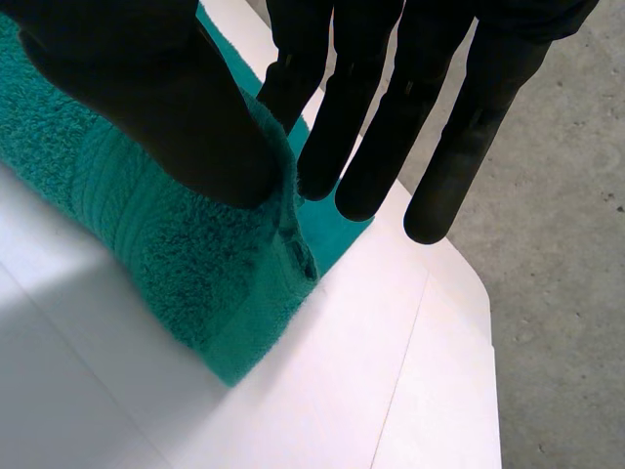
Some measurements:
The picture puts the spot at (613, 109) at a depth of 490 millimeters.
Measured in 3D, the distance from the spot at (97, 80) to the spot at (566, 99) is 601 millimeters.
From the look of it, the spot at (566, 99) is 506 millimeters from the camera.
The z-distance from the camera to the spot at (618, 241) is 535 millimeters.
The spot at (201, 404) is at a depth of 174 millimeters.
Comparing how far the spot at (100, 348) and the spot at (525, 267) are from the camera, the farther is the spot at (525, 267).
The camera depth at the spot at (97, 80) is 62 millimeters.
